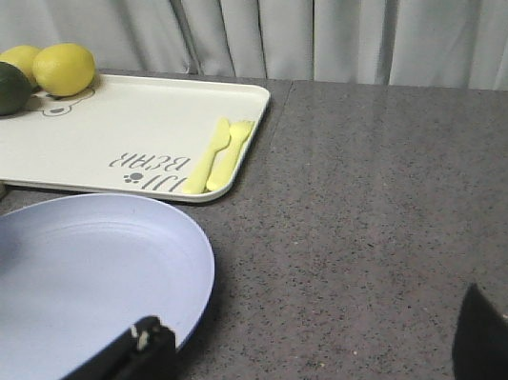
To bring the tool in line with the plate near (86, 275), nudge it left.
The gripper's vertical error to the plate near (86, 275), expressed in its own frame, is 11 centimeters down.
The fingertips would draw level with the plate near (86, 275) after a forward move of 25 centimeters.
